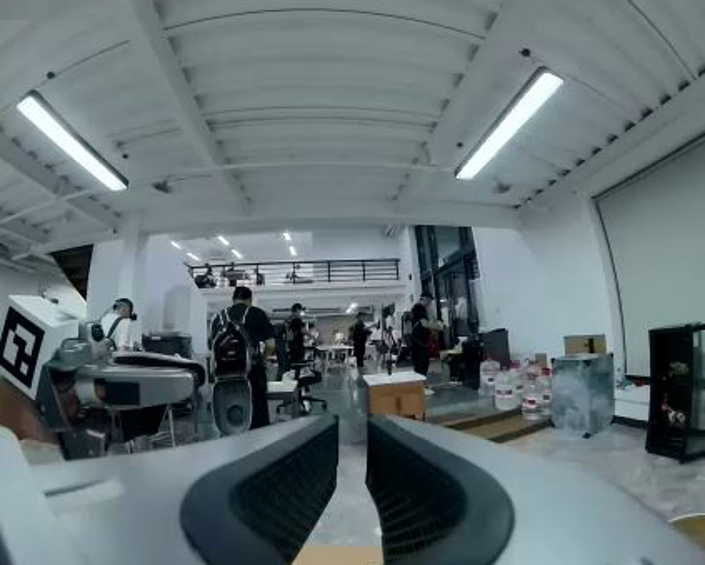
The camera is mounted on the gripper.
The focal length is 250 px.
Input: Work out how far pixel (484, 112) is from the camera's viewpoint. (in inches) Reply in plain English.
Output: From where the picture was taken, pixel (484, 112) is about 70.7in away.
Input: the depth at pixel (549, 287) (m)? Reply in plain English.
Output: The depth of pixel (549, 287) is 3.090m.
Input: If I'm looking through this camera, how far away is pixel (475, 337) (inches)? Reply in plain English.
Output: From the viewpoint of this photo, pixel (475, 337) is 143.5in away.
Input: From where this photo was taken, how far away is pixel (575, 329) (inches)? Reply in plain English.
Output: From where the picture was taken, pixel (575, 329) is about 101.9in away.
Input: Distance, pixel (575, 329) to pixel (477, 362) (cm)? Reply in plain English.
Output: Measured in 3D, the distance from pixel (575, 329) to pixel (477, 362) is 151.0cm.
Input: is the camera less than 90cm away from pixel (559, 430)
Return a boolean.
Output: false
